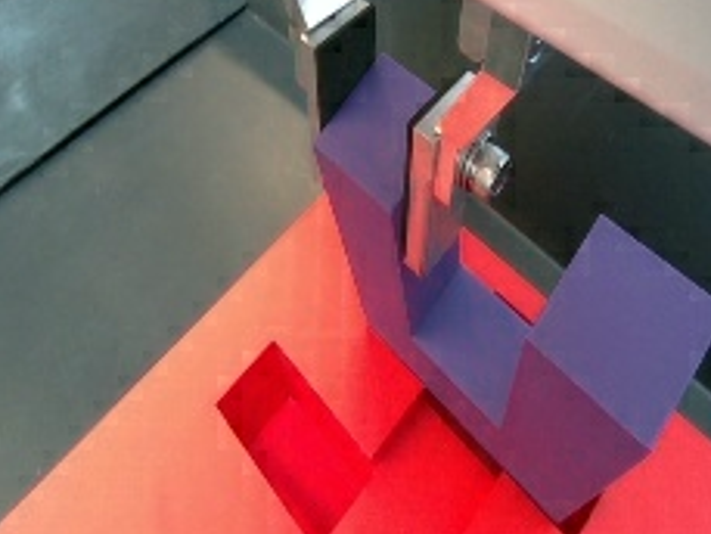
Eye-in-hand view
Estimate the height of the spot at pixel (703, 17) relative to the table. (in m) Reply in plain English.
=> It's 0.208 meters up.
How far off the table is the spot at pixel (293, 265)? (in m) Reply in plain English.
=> It's 0.052 meters up.
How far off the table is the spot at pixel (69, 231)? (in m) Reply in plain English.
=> It's 0.000 meters up.
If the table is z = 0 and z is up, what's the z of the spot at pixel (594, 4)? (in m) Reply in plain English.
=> It's 0.205 meters up.
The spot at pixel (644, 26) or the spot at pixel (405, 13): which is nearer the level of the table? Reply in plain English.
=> It's the spot at pixel (405, 13).
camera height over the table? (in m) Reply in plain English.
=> It's 0.245 meters up.
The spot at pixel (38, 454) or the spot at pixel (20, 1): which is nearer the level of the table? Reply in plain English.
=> The spot at pixel (38, 454) is lower.
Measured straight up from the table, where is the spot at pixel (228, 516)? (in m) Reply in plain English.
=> Its height is 0.054 meters.
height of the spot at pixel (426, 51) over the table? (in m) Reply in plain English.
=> Its height is 0.049 meters.
